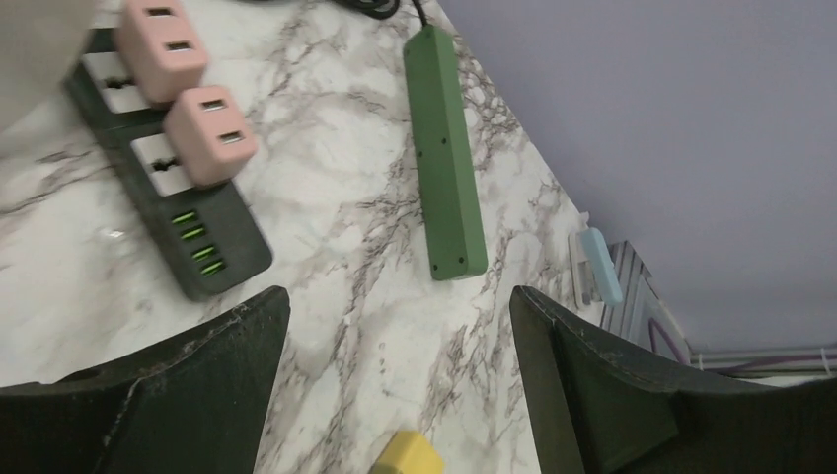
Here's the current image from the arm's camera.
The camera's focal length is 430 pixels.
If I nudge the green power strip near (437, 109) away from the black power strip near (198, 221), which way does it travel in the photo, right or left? Right
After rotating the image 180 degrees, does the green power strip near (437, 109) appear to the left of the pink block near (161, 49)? Yes
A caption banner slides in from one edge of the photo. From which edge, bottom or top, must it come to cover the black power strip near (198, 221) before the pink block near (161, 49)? Bottom
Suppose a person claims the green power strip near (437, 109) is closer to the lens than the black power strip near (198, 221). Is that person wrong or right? Wrong
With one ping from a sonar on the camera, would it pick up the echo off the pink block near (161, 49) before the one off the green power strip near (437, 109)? Yes
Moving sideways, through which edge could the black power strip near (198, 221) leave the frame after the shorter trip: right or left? Left
